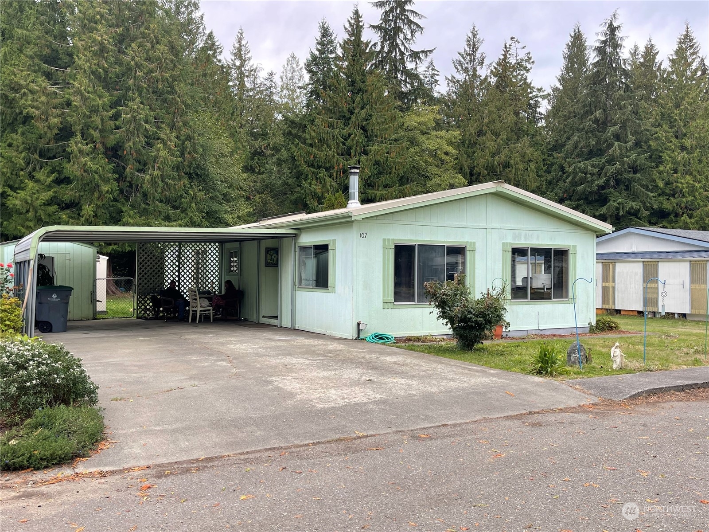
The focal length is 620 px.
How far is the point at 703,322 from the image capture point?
1920 cm

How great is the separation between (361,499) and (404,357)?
20.6ft

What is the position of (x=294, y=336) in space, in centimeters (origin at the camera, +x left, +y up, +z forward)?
(128, -149, 1303)

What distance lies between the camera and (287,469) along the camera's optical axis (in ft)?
15.5

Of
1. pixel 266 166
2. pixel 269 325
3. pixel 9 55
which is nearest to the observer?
pixel 269 325

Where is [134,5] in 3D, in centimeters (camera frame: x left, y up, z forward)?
(1036, 1228, 2897)

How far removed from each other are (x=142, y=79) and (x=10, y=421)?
2499 centimetres

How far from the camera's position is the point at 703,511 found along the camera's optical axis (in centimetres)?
392

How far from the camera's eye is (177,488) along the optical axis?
4.29 metres

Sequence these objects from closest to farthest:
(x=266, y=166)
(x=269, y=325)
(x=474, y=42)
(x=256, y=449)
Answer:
(x=256, y=449)
(x=269, y=325)
(x=266, y=166)
(x=474, y=42)

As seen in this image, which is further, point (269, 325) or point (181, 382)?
point (269, 325)

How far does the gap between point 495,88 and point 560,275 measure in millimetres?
26912

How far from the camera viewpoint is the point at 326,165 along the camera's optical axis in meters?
31.4

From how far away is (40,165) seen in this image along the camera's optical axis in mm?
27078

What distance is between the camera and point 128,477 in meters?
4.53

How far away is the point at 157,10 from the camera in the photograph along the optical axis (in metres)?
32.2

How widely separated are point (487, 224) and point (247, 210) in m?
20.8

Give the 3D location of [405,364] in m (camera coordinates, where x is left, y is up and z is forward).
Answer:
(-0.79, -1.52, 9.51)

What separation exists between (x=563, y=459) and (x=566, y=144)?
37.8 meters

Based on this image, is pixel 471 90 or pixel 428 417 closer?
pixel 428 417

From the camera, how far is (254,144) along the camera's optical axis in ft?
128

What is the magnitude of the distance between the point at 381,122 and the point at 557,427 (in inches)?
1082

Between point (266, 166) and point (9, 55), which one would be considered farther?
point (266, 166)
